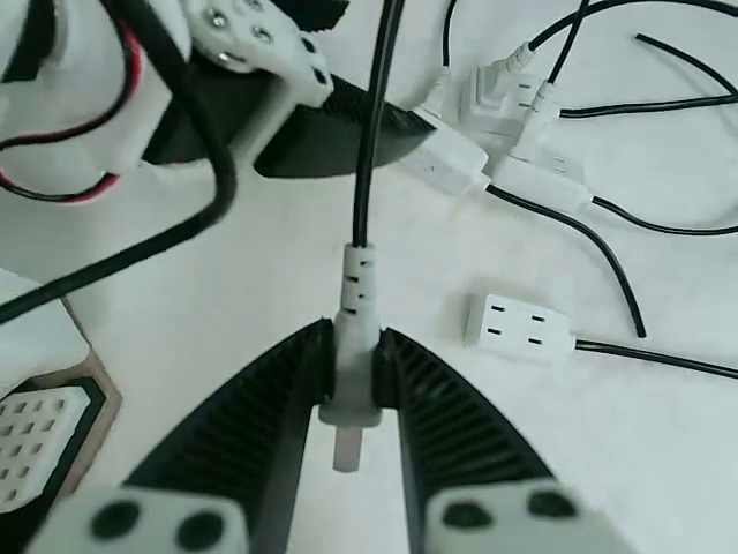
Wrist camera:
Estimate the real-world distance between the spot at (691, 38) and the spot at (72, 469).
44.7 cm

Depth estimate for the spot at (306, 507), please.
26.0 cm

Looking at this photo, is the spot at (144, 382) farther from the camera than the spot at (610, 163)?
No

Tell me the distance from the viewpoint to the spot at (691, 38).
35.0 cm

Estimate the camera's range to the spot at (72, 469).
24.5 cm

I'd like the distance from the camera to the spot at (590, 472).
27.8 cm

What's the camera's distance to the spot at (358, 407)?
13.4 cm

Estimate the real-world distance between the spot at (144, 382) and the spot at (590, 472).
23.7 cm

